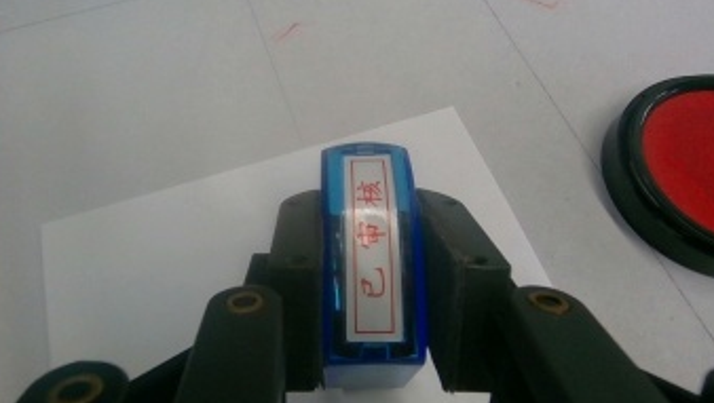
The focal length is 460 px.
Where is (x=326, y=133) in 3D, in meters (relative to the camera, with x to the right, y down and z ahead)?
(-0.011, -0.024, 0.162)

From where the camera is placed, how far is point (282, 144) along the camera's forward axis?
159 millimetres

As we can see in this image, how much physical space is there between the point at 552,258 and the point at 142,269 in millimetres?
127

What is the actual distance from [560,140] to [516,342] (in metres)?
0.12

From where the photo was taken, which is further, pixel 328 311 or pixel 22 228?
pixel 22 228

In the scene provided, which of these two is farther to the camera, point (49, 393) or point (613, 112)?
point (613, 112)

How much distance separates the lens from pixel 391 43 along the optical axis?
0.593 feet

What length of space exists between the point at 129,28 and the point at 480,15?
0.465ft

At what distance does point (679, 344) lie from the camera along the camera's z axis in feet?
0.45

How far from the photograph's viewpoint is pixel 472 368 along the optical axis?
0.08 m

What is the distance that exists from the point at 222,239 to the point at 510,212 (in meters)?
0.09

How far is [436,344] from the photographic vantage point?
0.279ft

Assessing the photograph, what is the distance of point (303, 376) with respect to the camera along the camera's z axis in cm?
7.9

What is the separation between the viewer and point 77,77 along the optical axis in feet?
0.55

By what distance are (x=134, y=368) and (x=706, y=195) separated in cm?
17.6

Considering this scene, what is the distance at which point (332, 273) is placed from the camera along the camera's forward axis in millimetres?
86

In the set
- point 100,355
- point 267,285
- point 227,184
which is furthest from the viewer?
point 227,184

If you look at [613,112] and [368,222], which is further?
[613,112]

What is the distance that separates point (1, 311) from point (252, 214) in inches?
3.21

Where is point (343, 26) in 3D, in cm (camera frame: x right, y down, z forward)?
(-0.6, -7.0, 18.3)

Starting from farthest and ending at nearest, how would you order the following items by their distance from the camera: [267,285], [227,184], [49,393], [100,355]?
[227,184], [100,355], [267,285], [49,393]

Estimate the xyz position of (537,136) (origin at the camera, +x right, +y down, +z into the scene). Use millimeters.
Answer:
(63, -23, 165)

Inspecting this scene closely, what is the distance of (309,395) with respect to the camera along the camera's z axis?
0.12 meters
